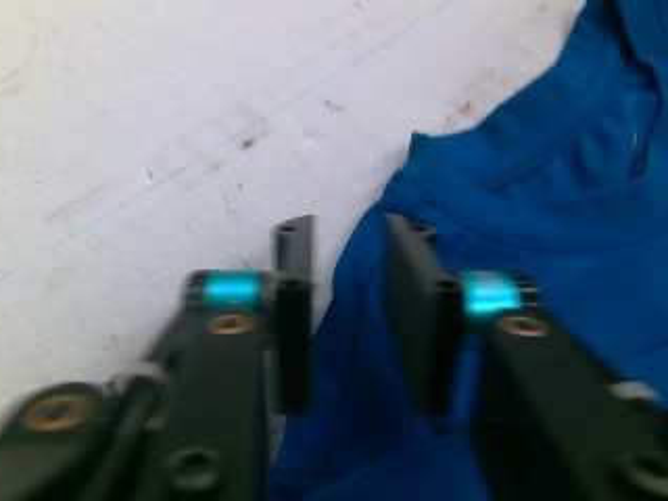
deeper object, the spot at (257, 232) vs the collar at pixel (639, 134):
The collar at pixel (639, 134)
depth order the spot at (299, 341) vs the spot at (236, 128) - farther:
The spot at (236, 128)
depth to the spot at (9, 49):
142 mm
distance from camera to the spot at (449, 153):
140 mm
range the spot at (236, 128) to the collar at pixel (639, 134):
134 mm
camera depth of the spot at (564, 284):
124 mm
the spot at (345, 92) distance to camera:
153 mm
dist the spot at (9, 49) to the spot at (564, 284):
185 mm
